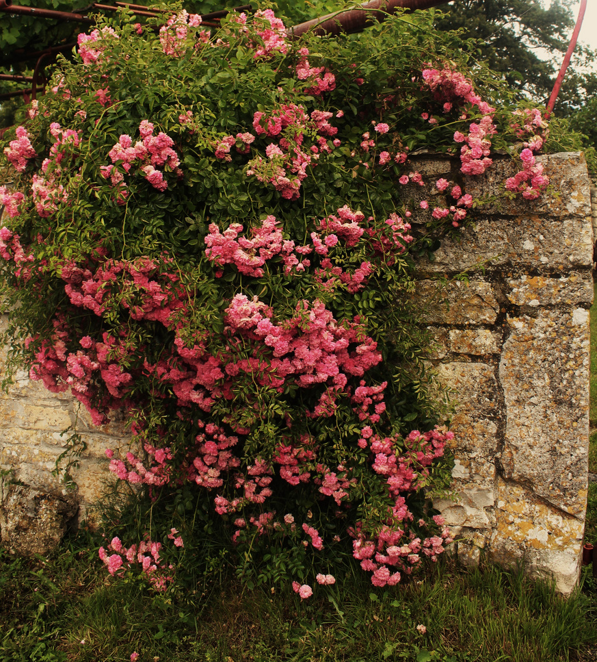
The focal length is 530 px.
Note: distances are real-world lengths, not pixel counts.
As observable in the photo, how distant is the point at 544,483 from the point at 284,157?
6.28 ft

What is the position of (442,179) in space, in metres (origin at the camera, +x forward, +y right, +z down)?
(2.56, 0.69, -0.73)

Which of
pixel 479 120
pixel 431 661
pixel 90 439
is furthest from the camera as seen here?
pixel 90 439

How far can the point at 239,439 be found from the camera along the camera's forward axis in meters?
2.60

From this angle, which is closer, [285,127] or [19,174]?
[285,127]

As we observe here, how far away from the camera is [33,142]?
276 centimetres

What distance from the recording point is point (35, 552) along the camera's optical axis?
3.20 m

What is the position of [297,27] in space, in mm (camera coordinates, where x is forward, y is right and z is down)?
(2959, -7, -1677)

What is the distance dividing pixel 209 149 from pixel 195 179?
0.53 feet

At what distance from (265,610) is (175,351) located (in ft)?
4.14

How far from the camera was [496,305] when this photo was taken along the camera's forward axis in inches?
101

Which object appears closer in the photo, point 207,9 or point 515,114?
point 515,114

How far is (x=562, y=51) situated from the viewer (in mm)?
19588

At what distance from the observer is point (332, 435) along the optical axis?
7.82ft

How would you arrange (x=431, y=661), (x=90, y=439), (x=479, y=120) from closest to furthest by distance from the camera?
(x=431, y=661) → (x=479, y=120) → (x=90, y=439)

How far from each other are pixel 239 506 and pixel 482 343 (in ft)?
4.62

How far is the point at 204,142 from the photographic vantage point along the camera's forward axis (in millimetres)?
2180

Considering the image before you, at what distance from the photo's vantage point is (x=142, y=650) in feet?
7.68

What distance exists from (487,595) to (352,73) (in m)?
2.53

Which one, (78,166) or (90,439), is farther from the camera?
(90,439)

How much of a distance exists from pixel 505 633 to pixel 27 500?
2.79 metres

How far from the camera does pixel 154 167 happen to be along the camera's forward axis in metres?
2.23

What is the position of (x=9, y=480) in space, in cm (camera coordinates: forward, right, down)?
(351, -190, 98)
